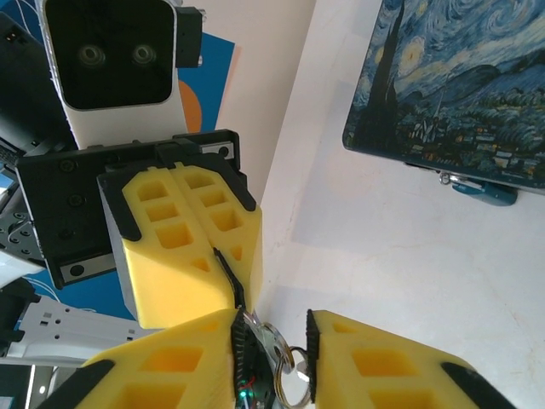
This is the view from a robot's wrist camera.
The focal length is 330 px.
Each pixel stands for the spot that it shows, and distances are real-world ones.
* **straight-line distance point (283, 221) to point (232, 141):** 0.40 m
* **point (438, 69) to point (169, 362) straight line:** 0.18 m
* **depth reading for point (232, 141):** 0.18 m
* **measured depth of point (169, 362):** 0.07 m
